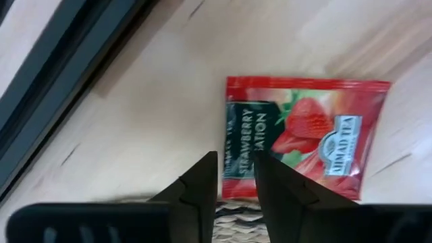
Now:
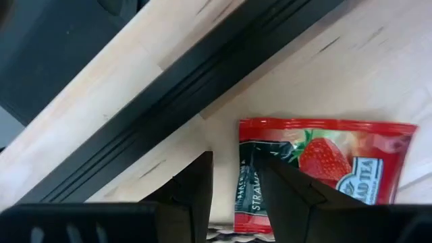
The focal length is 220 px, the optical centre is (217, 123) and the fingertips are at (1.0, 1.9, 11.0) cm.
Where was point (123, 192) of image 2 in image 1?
[50, 182]
